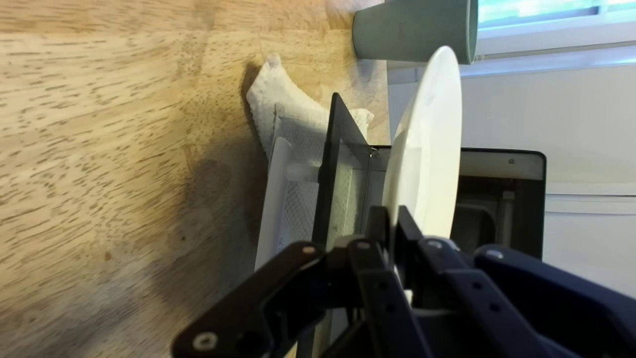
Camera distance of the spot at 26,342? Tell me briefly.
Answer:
Depth: 15.3 cm.
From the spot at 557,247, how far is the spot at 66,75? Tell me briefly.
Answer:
Just about 142.0 cm.
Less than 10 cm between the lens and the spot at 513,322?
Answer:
Yep
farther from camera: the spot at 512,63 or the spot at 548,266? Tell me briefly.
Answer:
The spot at 512,63 is more distant.
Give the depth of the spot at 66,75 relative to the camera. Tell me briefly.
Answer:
It's 16.1 cm away.
